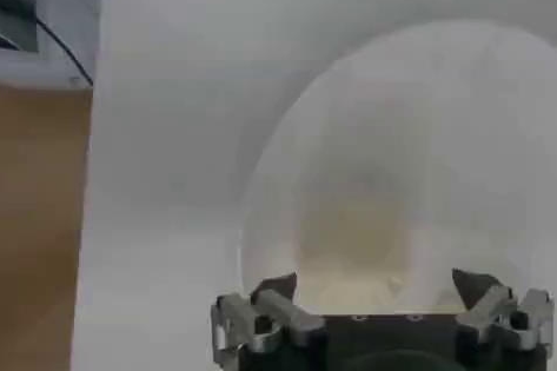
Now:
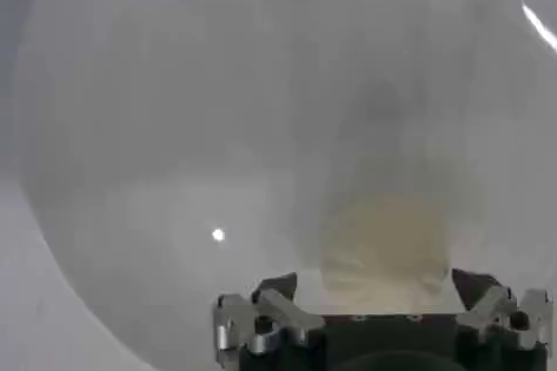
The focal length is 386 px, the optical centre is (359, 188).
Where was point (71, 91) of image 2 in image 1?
[278, 186]
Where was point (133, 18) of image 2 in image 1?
[332, 140]
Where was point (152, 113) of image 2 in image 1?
[328, 208]
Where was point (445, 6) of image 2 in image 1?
[548, 155]
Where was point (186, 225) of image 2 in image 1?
[333, 295]
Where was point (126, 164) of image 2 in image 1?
[302, 243]
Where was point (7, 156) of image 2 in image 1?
[221, 226]
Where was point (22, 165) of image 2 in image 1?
[232, 235]
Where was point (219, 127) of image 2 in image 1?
[372, 224]
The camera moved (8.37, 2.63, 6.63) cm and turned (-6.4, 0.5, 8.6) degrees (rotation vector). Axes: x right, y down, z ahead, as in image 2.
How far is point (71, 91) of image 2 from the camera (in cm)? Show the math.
Same point in image 1: (278, 186)
Lens distortion: small
With the camera's turn undone = (278, 186) rotated by (6.4, -0.5, -8.6) degrees = (271, 155)
Shift in x = 271 − 71 = 200 px
Pixels from centre = 271 − 359 = -88 px
Depth = (focal length × move right − pixels from centre × move ahead) ÷ shift = (386 × 8.37 − (-88) × 6.63) ÷ 200 = (3230.82 − (-583.44)) ÷ 200 = 3814.26 ÷ 200 = 19.1 cm
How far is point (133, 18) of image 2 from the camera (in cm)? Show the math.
Same point in image 1: (332, 140)
Lens distortion: small
With the camera's turn undone = (332, 140) rotated by (6.4, -0.5, -8.6) degrees = (318, 101)
Shift in x = 318 − 133 = 185 px
Pixels from centre = 318 − 359 = -41 px
Depth = (focal length × move right − pixels from centre × move ahead) ÷ shift = (386 × 8.37 − (-41) × 6.63) ÷ 185 = (3230.82 − (-271.83)) ÷ 185 = 3502.65 ÷ 185 = 18.9 cm
